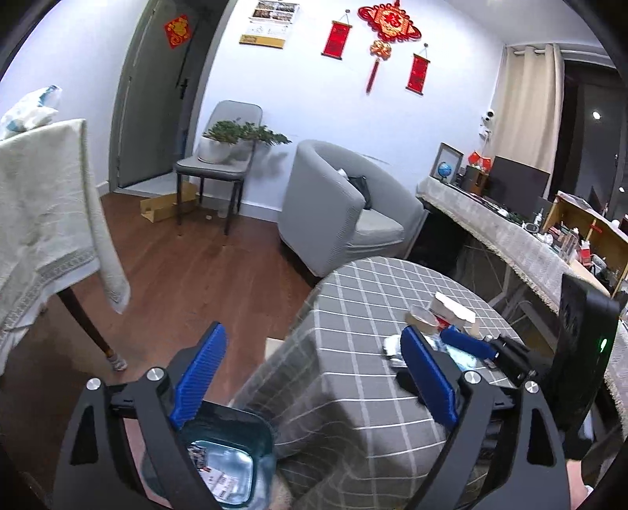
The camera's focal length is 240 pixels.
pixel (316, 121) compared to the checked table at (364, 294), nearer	The checked table at (364, 294).
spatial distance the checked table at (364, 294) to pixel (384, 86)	1.6 m.
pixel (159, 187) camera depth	1.8 m.
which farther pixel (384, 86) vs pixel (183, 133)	Pixel (183, 133).
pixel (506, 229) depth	0.9 m.
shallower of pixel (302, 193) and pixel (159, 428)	Pixel (159, 428).
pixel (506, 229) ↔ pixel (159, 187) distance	2.6 m.
